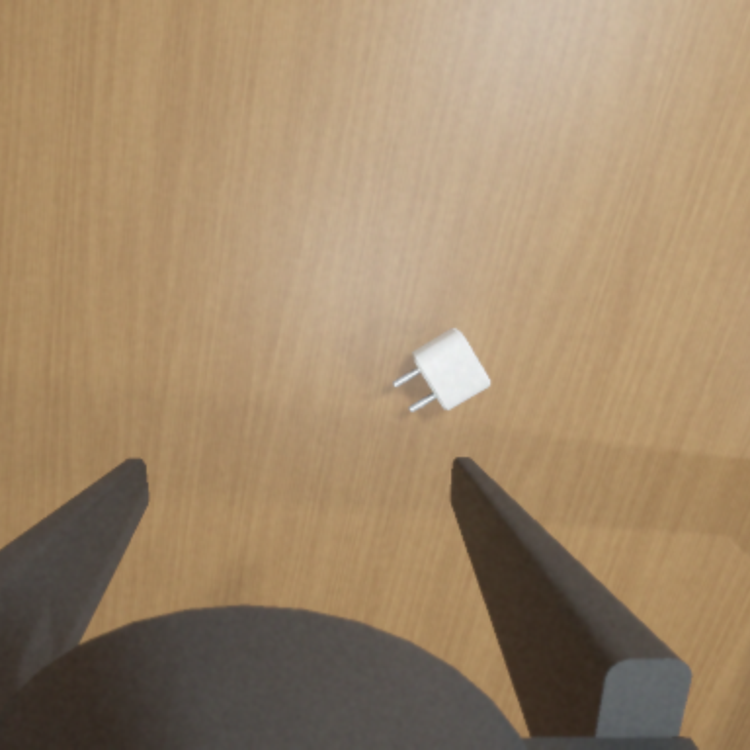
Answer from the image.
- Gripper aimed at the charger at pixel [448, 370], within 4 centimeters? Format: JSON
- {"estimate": false}
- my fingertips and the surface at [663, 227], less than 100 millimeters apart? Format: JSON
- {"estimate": false}
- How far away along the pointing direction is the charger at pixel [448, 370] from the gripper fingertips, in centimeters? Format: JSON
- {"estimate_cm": 15.7}
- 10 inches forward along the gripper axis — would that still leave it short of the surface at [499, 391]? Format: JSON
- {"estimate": false}
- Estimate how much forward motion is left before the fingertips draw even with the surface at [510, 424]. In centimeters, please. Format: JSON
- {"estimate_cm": 18.0}
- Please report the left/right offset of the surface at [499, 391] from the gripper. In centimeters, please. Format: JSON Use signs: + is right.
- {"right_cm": 11.7}
